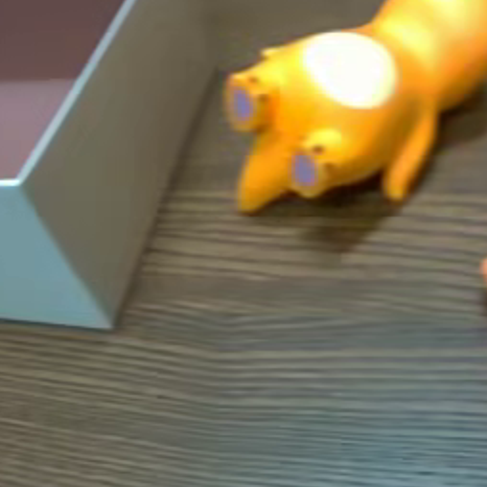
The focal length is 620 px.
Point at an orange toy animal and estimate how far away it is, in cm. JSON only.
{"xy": [340, 100], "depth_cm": 24.5}
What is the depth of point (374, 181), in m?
0.30
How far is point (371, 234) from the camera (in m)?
0.28
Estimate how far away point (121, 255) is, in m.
0.28
